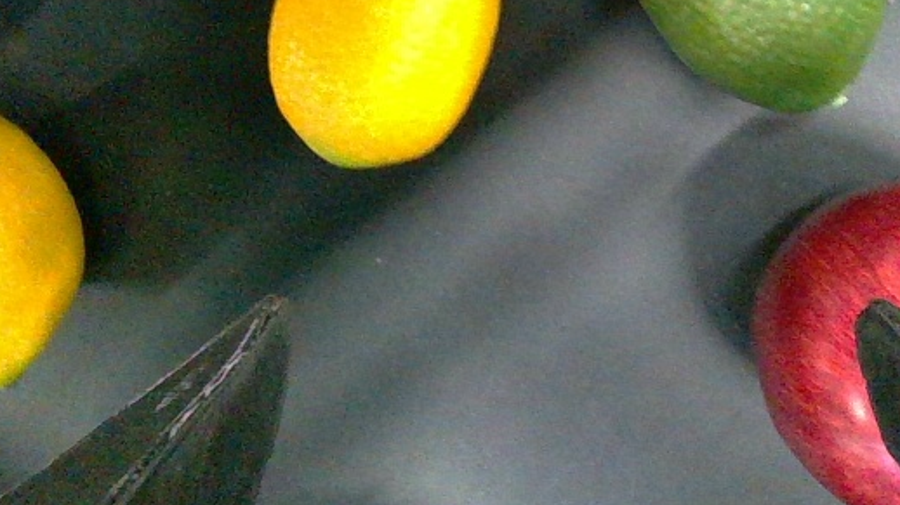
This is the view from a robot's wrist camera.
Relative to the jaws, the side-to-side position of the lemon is four centimetres to the left.
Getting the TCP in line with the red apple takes six centimetres to the right and four centimetres down.
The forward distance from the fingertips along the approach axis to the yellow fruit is eight centimetres.
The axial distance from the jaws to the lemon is eight centimetres.
